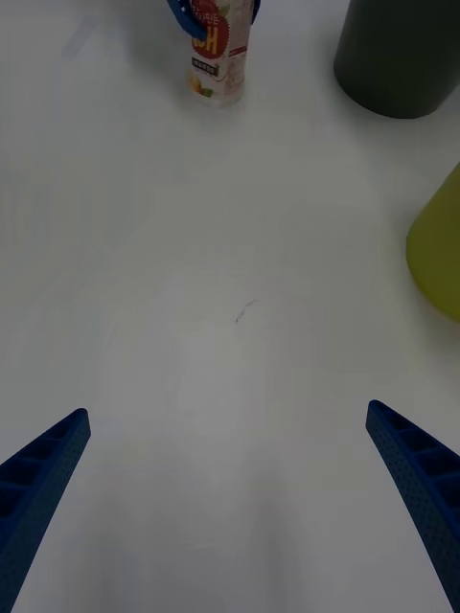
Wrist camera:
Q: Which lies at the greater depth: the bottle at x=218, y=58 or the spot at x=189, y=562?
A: The bottle at x=218, y=58 is further.
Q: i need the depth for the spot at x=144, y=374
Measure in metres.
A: I'd say 0.316 metres.
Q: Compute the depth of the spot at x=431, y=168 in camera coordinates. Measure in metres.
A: Estimated at 0.454 metres.
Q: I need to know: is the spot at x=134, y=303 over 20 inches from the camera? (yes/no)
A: no
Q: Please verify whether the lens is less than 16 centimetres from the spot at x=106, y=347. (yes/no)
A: no
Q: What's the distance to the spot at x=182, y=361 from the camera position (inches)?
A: That's 12.8 inches.
